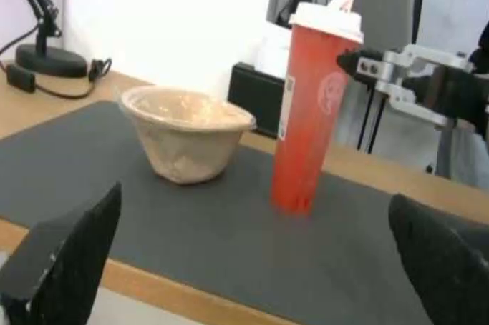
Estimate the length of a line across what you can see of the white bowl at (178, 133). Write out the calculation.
Physical size: about 13.2 cm
Edges: (128, 115), (232, 154)
Size in the image = sqrt((232 - 128)^2 + (154 - 115)^2) = 111 px
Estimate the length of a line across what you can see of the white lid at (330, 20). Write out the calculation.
Physical size: about 7.0 cm
Edges: (296, 10), (360, 29)
Size in the image = sqrt((360 - 296)^2 + (29 - 10)^2) = 67 px
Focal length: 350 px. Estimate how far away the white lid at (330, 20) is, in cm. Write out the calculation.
Depth = focal length * physical size / size in the image = 350 * 7.0 / 67 = 36.6 cm
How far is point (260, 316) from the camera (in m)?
0.269
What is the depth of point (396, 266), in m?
0.387
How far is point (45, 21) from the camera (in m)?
0.730
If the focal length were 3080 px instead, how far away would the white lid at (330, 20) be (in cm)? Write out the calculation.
Depth = focal length * physical size / size in the image = 3080 * 7.0 / 67 = 321.8 cm
